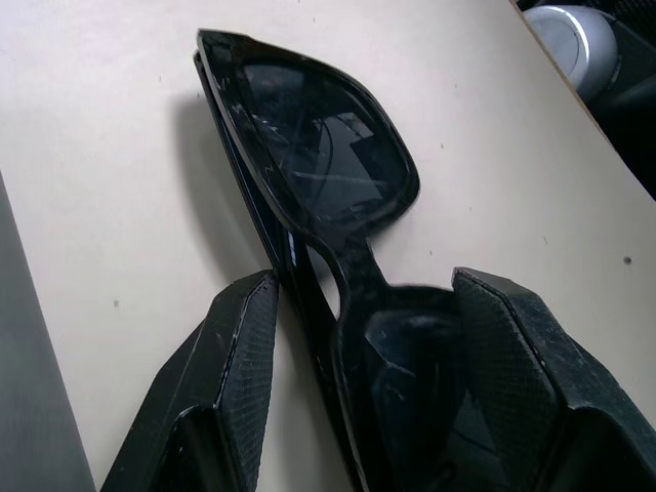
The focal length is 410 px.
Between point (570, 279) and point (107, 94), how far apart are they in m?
0.142

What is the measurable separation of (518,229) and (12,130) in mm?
143

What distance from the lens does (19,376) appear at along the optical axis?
0.275 feet

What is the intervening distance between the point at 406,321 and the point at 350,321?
15mm

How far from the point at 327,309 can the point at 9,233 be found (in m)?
0.078

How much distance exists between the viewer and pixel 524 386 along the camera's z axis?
2.67 inches

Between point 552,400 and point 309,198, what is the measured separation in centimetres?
7.0

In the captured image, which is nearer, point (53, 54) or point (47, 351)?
point (47, 351)

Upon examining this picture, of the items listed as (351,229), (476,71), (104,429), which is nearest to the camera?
(104,429)

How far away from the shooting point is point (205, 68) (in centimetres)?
11.2

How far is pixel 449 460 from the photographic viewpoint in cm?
8.2

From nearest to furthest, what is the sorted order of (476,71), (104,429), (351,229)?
(104,429)
(351,229)
(476,71)

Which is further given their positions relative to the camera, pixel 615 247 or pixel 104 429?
pixel 615 247

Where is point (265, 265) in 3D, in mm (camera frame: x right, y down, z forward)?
(-16, 4, 105)

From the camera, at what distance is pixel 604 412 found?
2.24 inches

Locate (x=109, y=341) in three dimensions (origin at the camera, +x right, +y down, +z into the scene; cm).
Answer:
(-5.0, 2.1, 9.0)

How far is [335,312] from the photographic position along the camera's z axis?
3.76 inches

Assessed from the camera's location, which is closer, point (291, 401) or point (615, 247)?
point (291, 401)

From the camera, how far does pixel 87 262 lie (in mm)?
96

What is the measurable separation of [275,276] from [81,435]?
0.173 ft

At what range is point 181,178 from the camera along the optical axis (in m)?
0.110

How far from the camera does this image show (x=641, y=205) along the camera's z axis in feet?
0.413

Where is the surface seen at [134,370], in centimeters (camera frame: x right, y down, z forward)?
(-4.3, 2.7, 8.9)
